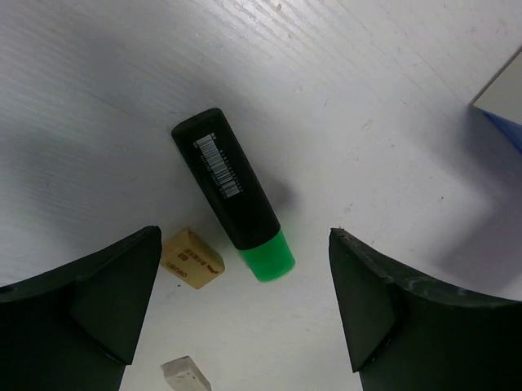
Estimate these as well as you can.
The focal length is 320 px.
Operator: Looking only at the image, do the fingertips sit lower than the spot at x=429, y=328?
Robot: No.
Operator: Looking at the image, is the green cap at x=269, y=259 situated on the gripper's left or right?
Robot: I'd say right.
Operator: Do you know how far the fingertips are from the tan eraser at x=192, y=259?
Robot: 3.9 centimetres away.
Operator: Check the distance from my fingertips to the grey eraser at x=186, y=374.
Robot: Roughly 14.8 centimetres.
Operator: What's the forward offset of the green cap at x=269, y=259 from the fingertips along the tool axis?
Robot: Around 0.5 centimetres to go.
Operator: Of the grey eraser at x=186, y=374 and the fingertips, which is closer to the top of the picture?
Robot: The fingertips are nearer the top of the picture than the grey eraser at x=186, y=374.
